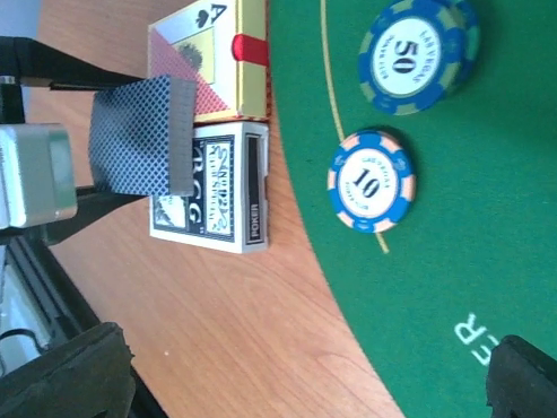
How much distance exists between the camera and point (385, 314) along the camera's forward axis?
18.0 centimetres

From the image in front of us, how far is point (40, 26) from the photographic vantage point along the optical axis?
0.467 metres

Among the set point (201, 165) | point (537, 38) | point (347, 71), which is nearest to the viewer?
point (537, 38)

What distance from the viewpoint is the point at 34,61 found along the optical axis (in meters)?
0.222

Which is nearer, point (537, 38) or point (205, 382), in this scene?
point (537, 38)

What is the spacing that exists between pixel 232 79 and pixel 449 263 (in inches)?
5.09

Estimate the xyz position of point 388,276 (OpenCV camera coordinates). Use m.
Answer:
(0.045, 0.027, 0.178)

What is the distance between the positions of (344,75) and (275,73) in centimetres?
4.4

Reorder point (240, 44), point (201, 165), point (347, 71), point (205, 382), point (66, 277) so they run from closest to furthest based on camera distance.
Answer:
1. point (347, 71)
2. point (240, 44)
3. point (201, 165)
4. point (205, 382)
5. point (66, 277)

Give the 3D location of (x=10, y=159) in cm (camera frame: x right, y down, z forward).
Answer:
(-10.2, -1.9, 17.4)

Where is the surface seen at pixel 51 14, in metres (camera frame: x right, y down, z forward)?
(-0.223, -0.192, 0.442)

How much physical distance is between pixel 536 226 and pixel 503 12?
72 mm

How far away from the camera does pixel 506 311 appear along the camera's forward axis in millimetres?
145

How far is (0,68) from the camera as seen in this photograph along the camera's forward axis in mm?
216

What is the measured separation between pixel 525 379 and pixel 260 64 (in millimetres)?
182

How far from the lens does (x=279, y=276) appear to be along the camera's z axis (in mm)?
227

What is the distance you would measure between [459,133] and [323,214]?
0.234 feet

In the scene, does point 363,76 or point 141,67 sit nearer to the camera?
point 363,76

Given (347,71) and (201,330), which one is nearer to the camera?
(347,71)

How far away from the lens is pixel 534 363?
2.94 inches

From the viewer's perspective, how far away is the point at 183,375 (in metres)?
0.297

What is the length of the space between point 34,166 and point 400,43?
0.482 ft

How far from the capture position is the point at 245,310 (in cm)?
24.8
